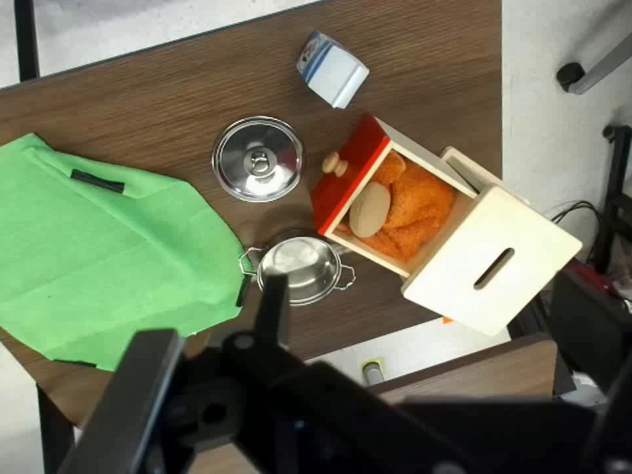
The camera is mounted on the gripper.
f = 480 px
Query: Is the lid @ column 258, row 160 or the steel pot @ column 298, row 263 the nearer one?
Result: the lid
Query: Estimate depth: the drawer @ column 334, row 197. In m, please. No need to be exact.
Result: 0.47 metres
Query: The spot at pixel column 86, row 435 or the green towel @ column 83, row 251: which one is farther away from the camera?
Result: the green towel @ column 83, row 251
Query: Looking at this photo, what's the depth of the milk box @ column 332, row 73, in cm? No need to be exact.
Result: 40 centimetres
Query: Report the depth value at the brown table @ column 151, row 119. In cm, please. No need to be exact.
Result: 47 centimetres
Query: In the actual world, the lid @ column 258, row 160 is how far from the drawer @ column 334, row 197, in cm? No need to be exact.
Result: 9 centimetres
